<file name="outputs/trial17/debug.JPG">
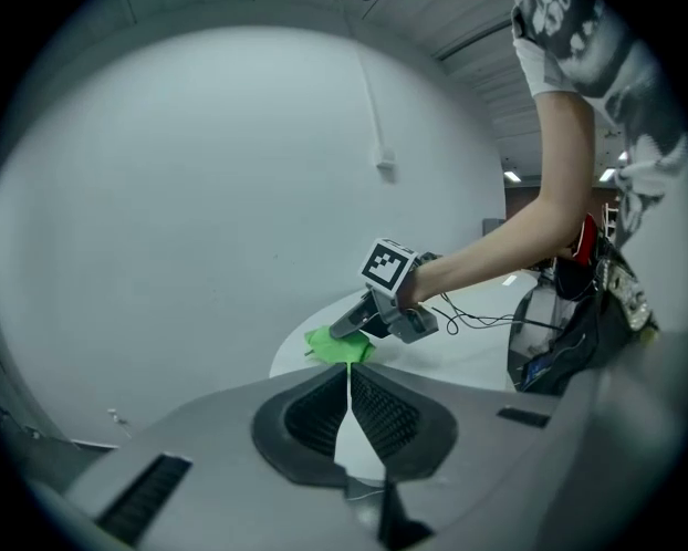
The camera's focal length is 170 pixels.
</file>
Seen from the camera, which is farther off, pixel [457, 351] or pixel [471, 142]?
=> Pixel [471, 142]
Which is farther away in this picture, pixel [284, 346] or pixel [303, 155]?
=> Pixel [303, 155]
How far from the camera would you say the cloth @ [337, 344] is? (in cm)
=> Approx. 29.4 centimetres
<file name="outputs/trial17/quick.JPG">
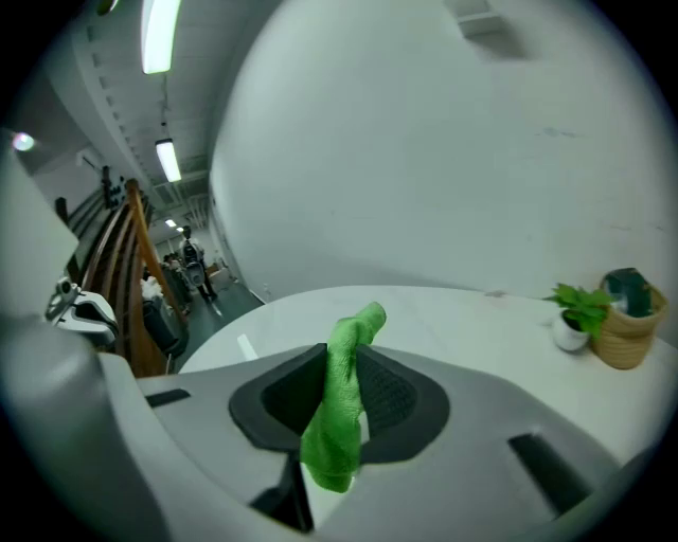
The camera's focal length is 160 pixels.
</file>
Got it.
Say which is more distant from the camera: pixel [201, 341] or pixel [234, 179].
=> Pixel [201, 341]
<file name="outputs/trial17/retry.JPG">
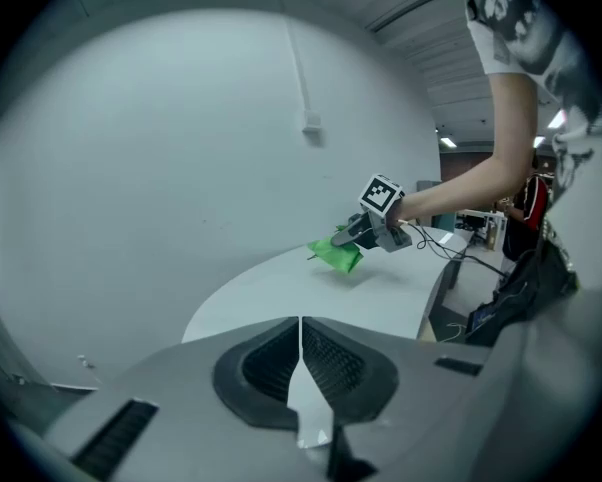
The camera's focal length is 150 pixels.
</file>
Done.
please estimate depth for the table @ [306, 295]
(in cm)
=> Approx. 38.9 centimetres
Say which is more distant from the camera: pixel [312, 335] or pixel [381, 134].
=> Pixel [381, 134]
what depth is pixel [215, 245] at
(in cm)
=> Approx. 55.3 centimetres
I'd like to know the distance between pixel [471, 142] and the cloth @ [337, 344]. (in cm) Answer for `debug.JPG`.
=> Approx. 185.2 centimetres
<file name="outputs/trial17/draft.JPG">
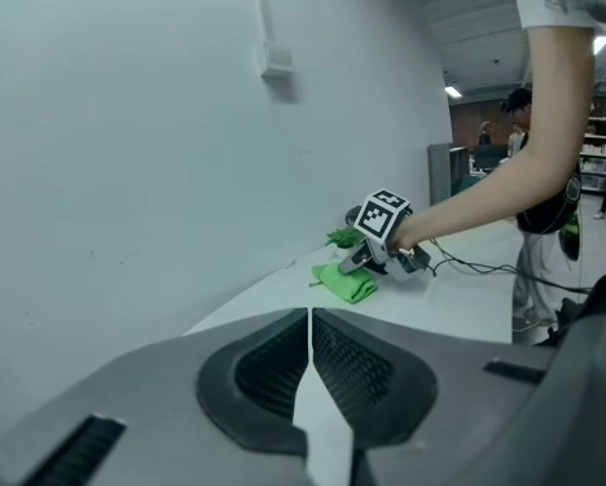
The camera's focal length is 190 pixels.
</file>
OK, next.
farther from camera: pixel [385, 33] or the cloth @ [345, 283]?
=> Pixel [385, 33]
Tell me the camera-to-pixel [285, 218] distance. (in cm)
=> Approx. 55.7 centimetres
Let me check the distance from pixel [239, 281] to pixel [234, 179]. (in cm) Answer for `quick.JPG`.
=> Approx. 262.3 centimetres
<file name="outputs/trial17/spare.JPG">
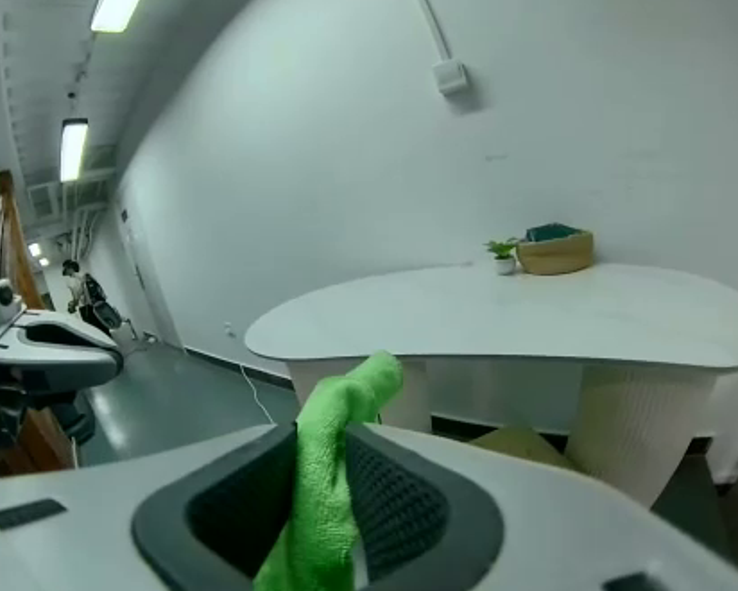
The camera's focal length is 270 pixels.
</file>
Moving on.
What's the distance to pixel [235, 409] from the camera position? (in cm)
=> Approx. 151.5 centimetres
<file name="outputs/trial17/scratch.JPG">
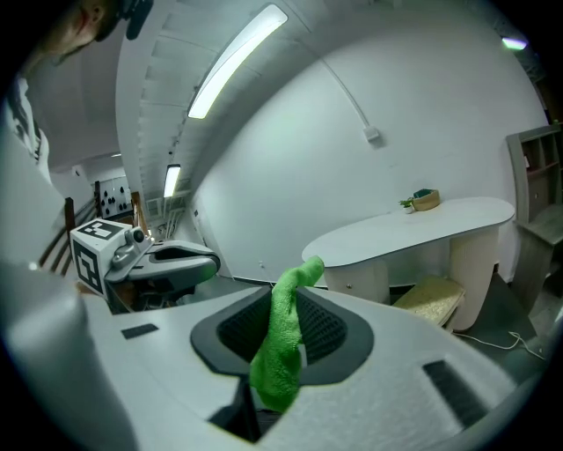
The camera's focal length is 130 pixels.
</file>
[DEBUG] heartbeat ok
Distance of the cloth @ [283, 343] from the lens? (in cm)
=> Approx. 8.1 centimetres
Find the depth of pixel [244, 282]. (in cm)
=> Approx. 245.2 centimetres
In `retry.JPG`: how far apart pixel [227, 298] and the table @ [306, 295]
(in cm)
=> Approx. 23.6 centimetres
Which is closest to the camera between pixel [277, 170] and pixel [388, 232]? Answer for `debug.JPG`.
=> Pixel [277, 170]
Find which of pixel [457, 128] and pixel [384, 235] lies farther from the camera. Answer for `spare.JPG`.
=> Pixel [384, 235]
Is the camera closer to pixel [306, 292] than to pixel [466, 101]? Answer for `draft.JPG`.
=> Yep
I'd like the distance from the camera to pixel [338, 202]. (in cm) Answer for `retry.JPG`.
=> Approx. 78.0 centimetres
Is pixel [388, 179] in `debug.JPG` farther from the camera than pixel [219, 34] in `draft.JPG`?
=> Yep
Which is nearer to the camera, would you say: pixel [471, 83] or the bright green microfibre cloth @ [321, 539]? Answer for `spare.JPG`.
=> The bright green microfibre cloth @ [321, 539]
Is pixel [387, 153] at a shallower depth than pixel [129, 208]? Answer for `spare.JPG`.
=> Yep
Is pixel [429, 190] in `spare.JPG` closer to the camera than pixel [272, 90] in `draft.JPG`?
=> Nope
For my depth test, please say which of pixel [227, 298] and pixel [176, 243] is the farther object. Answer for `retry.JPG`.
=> Pixel [176, 243]
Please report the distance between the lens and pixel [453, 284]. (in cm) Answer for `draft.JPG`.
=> Approx. 37.1 centimetres
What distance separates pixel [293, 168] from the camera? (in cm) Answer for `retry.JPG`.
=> Approx. 63.2 centimetres
